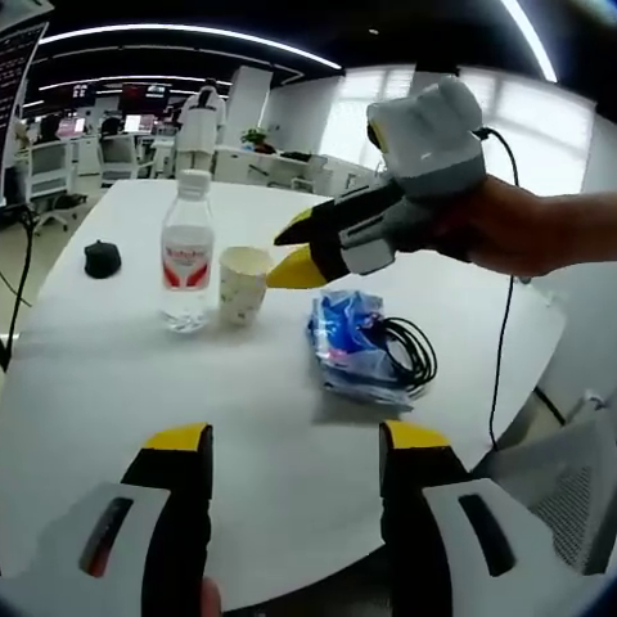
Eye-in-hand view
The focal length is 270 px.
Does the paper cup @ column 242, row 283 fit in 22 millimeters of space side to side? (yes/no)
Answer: No.
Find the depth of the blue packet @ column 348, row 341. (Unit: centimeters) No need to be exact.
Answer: 32 centimeters.
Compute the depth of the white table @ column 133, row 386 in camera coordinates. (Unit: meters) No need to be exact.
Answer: 0.22 meters.
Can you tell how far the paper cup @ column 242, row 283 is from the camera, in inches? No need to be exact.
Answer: 11 inches.
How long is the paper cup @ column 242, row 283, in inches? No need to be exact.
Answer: 4 inches.
